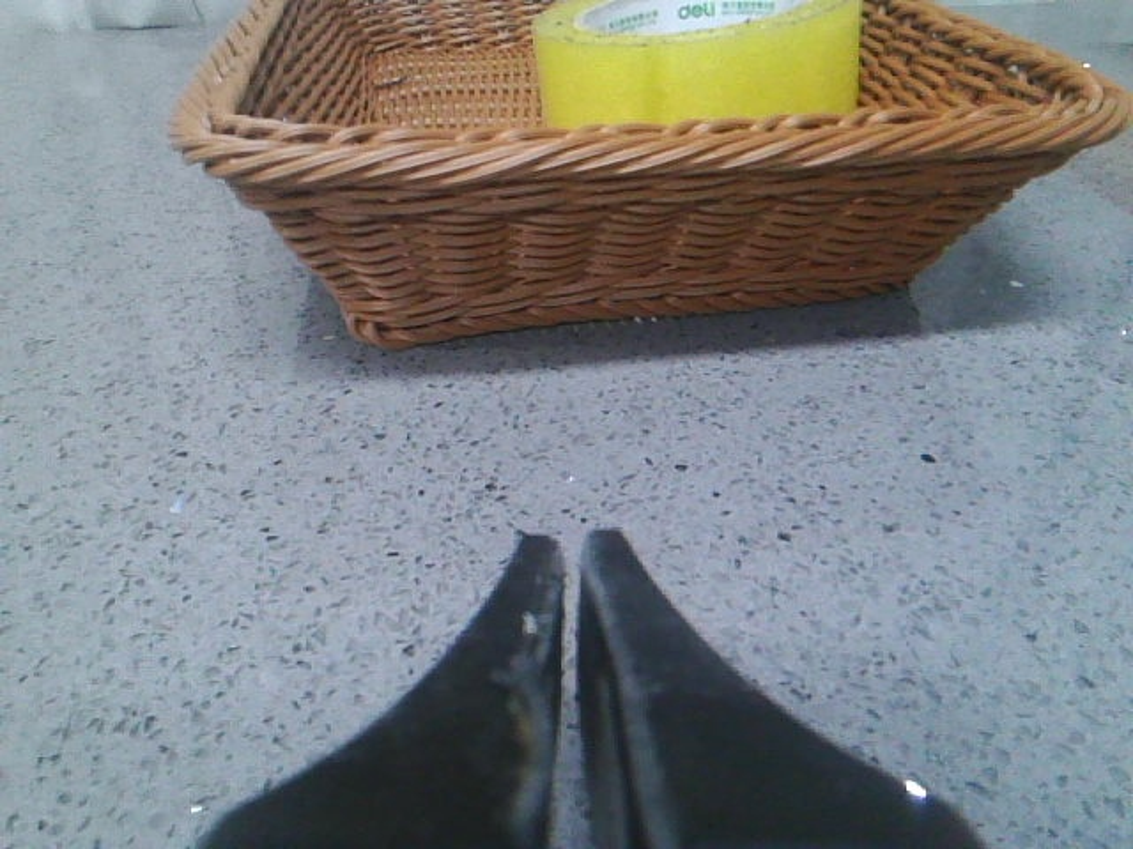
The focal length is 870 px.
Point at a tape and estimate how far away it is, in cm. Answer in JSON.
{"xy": [615, 61], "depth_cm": 27.0}
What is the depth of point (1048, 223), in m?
0.320
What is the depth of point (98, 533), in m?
0.186
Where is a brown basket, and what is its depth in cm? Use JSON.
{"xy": [427, 230], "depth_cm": 20.5}
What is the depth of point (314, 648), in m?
0.163
